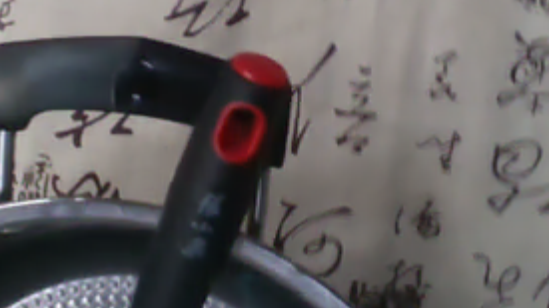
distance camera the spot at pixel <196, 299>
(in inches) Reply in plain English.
The camera sees the spot at pixel <196, 299> at a depth of 11.6 in.
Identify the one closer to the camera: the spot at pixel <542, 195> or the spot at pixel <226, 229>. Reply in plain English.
Measured from the camera, the closer of the spot at pixel <542, 195> and the spot at pixel <226, 229> is the spot at pixel <226, 229>.
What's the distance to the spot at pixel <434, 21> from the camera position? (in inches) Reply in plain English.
Looking through the camera, the spot at pixel <434, 21> is about 15.7 in away.
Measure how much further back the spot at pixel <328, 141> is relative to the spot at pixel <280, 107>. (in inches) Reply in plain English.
The spot at pixel <328, 141> is farther from the camera than the spot at pixel <280, 107> by 5.5 in.
